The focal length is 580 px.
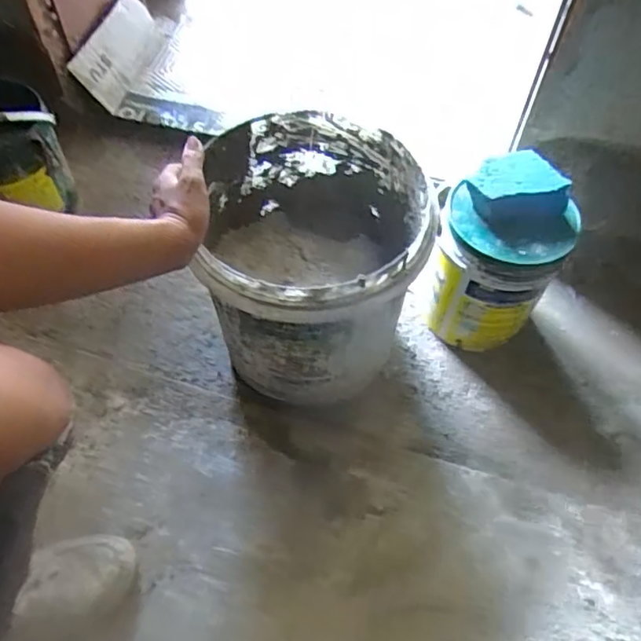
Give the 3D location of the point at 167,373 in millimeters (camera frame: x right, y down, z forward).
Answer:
(-223, 78, 855)

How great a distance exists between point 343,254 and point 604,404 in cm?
44.0

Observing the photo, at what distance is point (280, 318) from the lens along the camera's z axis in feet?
1.96

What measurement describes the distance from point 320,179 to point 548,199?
291mm

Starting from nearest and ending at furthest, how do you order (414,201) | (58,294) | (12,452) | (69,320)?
(12,452), (58,294), (414,201), (69,320)

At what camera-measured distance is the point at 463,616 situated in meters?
0.66

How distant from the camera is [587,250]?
37.62 inches

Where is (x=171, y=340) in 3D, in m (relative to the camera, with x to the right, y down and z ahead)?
(-0.226, 0.030, 0.889)

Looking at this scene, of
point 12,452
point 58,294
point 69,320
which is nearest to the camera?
point 12,452

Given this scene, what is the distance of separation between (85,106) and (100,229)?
67.3 centimetres

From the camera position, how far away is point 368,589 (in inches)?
27.28

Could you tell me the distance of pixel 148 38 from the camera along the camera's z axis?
1.14 metres

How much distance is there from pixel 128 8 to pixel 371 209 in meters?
0.69

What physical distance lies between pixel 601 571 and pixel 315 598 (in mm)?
348

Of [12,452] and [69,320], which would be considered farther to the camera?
[69,320]

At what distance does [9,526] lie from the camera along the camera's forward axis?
38.3 centimetres

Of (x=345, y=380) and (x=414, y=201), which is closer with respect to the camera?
(x=414, y=201)

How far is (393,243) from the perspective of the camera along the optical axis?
0.79 meters

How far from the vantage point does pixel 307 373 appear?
29.05 inches

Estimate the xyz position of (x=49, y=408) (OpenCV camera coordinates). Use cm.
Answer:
(-18.3, 6.0, 39.6)

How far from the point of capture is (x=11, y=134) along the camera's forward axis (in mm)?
808

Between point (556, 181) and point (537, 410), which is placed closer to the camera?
point (556, 181)

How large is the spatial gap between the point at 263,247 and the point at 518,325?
0.37m
